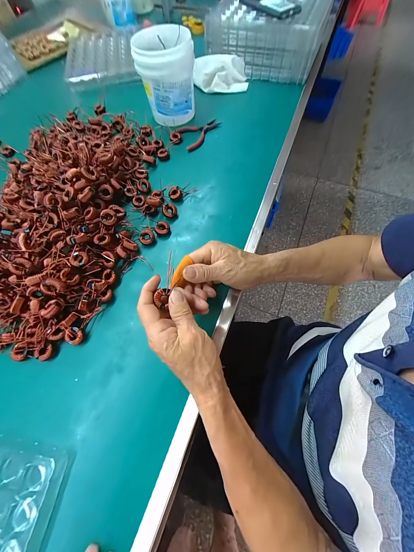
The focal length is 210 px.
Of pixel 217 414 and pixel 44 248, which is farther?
pixel 44 248

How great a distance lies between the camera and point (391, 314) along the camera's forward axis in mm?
202

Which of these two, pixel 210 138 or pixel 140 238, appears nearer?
pixel 140 238

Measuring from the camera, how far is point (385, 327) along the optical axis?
0.670 ft

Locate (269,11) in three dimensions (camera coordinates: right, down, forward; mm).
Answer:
(150, -631, 508)

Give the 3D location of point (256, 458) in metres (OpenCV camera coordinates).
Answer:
(0.053, 0.196, 0.229)

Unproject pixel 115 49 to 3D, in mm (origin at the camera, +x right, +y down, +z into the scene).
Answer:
(-271, -666, 626)

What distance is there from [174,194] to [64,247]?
217 millimetres

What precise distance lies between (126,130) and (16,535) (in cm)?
68.5

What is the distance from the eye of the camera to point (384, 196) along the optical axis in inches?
50.65

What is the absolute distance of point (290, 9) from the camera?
0.521 meters

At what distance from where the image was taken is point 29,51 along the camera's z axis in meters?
0.675

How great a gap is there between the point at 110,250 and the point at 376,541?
412mm

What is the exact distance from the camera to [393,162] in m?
1.439

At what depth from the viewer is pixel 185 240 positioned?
1.263 feet

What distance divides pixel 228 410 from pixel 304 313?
0.923 metres

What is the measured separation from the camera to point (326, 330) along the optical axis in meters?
0.408

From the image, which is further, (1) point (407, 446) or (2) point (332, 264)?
(2) point (332, 264)

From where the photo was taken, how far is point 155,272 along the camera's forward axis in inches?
14.11

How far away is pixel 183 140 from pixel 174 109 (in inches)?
2.63

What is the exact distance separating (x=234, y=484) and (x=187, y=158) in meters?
0.560

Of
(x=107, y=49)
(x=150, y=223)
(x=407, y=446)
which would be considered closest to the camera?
(x=407, y=446)

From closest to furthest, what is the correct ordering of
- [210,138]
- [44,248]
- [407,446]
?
1. [407,446]
2. [44,248]
3. [210,138]
